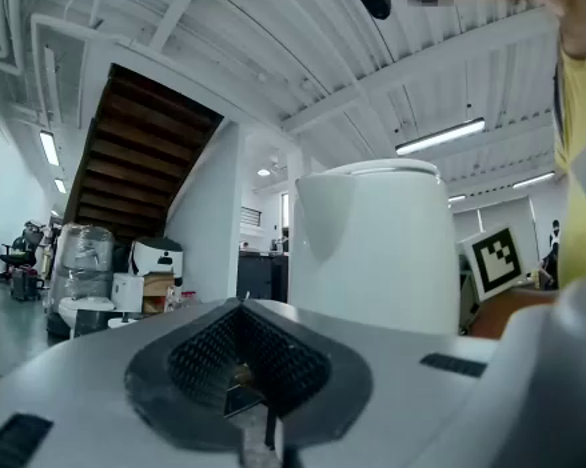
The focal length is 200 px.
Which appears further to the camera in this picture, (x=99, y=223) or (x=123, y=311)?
(x=99, y=223)

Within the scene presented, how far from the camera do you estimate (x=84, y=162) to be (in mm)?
1400

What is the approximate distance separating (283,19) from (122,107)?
1.74 m

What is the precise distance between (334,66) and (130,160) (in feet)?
8.04

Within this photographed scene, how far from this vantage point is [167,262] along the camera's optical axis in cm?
187.7

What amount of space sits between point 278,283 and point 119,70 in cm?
286.2

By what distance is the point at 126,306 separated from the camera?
1.29m

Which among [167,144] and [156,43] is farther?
[167,144]

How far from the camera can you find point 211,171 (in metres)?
2.15

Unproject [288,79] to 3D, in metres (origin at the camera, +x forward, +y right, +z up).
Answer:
(1.666, 0.036, 1.519)

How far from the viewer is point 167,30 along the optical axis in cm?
80.1

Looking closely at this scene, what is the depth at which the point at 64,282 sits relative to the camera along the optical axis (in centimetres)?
106.8

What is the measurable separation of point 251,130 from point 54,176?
4.32 m

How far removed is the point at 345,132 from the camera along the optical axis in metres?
2.60

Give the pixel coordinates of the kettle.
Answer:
[374, 243]

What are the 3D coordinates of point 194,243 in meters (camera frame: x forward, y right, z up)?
(2.163, -1.129, -0.138)

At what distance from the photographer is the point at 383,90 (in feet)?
5.49

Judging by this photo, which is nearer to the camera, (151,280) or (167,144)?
(151,280)
